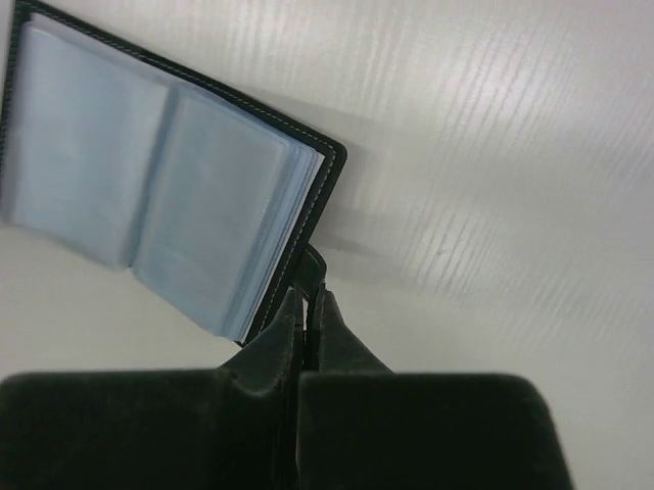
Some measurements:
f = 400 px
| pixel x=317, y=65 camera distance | 16.8 centimetres |
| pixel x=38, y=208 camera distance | 18.8 centimetres |
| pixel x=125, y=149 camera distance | 17.5 centimetres |
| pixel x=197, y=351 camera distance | 22.3 centimetres |
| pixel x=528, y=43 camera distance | 15.9 centimetres |
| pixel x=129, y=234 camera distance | 18.8 centimetres |
